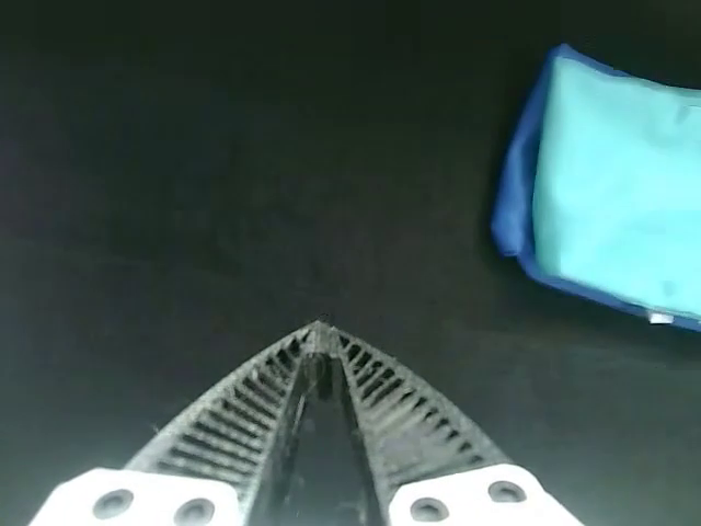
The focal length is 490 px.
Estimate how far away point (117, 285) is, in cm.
32.8
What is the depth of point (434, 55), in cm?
37.5
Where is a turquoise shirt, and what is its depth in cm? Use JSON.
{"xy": [619, 209], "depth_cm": 29.8}
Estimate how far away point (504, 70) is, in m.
0.37
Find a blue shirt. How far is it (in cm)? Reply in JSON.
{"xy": [514, 209], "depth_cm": 31.7}
